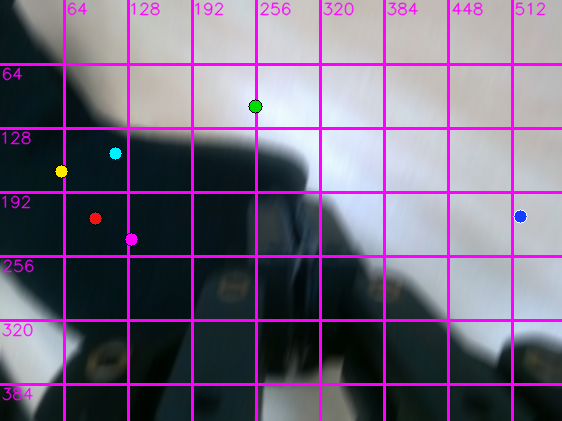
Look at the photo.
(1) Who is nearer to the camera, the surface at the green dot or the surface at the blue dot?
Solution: the surface at the blue dot
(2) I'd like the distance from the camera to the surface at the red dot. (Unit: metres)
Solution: 0.174 m
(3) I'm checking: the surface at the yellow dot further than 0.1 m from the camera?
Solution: yes
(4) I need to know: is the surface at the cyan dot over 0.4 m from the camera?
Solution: no
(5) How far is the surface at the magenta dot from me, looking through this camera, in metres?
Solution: 0.169 m
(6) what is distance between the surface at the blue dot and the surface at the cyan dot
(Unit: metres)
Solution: 0.189 m
